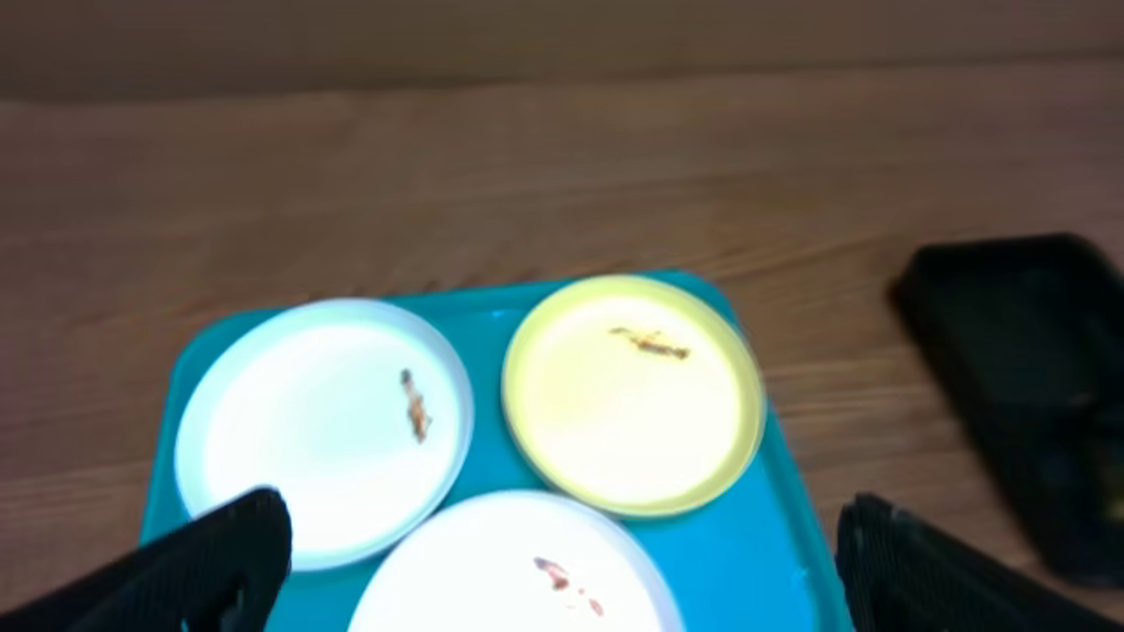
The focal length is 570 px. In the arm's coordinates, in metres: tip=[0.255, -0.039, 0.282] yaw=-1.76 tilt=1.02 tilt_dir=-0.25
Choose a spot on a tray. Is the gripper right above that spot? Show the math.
Tray: at (784, 525)
Spot straight below the gripper: (507, 631)
Error right in the image ≈ 0.183 m
Error up in the image ≈ 0.065 m
Image right, in the arm's axes = (cos(yaw), sin(yaw)) = (cos(-1.76), sin(-1.76)) = (-0.188, -0.982)
Image up, in the arm's axes = (-sin(yaw), cos(yaw)) = (0.982, -0.188)
Move = error right × image right + error up × image up = 0.183 × (-0.188, -0.982) + 0.065 × (0.982, -0.188) = (0.029, -0.192) m
Goal = tip + move = (0.255, -0.039) + (0.029, -0.192) = (0.284, -0.231) m
Length of the move = √(0.029² + (-0.192)²) = 0.194 m
Lined up (within 0.02 m)? 0.194 ≥ 0.02, so no
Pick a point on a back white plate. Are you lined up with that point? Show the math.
Back white plate: at (325, 430)
Spot straight below the gripper: (507, 631)
Error right in the image ≈ -0.132 m
Error up in the image ≈ 0.118 m
Image right, in the arm's axes = (cos(yaw), sin(yaw)) = (cos(-1.76), sin(-1.76)) = (-0.188, -0.982)
Image up, in the arm's axes = (-sin(yaw), cos(yaw)) = (0.982, -0.188)
Move = error right × image right + error up × image up = -0.132 × (-0.188, -0.982) + 0.118 × (0.982, -0.188) = (0.141, 0.107) m
Goal = tip + move = (0.255, -0.039) + (0.141, 0.107) = (0.396, 0.068) m
Length of the move = √(0.141² + 0.107²) = 0.177 m
Lined up (within 0.02 m)? 0.177 ≥ 0.02, so no
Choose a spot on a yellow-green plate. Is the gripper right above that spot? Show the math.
Yellow-green plate: at (634, 395)
Spot straight below the gripper: (507, 631)
Error right in the image ≈ 0.085 m
Error up in the image ≈ 0.156 m
Image right, in the arm's axes = (cos(yaw), sin(yaw)) = (cos(-1.76), sin(-1.76)) = (-0.188, -0.982)
Image up, in the arm's axes = (-sin(yaw), cos(yaw)) = (0.982, -0.188)
Move = error right × image right + error up × image up = 0.085 × (-0.188, -0.982) + 0.156 × (0.982, -0.188) = (0.137, -0.113) m
Goal = tip + move = (0.255, -0.039) + (0.137, -0.113) = (0.392, -0.152) m
Length of the move = √(0.137² + (-0.113)²) = 0.178 m
Lined up (within 0.02 m)? 0.178 ≥ 0.02, so no
